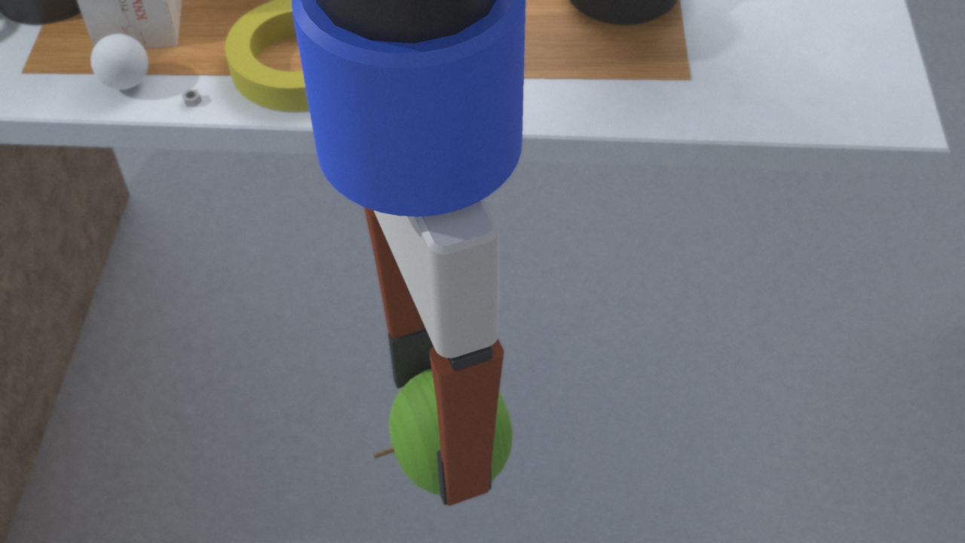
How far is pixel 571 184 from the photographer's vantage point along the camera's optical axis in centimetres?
211.8

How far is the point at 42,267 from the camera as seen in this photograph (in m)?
1.750

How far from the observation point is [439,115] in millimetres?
336

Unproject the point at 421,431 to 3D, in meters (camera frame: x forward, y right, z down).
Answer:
(0.514, -0.028, 0.074)

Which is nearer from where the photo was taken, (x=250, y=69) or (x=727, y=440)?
(x=250, y=69)

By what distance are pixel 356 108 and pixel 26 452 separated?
1.569 meters

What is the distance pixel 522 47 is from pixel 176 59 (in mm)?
628

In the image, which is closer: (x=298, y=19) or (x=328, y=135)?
(x=298, y=19)

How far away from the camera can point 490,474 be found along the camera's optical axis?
1.655ft

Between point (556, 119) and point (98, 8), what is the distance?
373mm

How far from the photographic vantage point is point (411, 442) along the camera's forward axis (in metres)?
0.517

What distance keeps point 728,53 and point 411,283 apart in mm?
569

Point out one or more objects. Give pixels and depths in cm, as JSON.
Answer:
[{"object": "nut", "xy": [191, 97], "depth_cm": 88.1}]

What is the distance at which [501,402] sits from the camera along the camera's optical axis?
53.2 centimetres

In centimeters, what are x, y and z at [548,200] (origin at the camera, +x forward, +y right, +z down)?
(209.2, 12.4, -13.3)

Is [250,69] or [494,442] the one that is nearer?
[494,442]

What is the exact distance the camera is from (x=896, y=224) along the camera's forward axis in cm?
204.3

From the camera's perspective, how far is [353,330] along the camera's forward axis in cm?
190.3
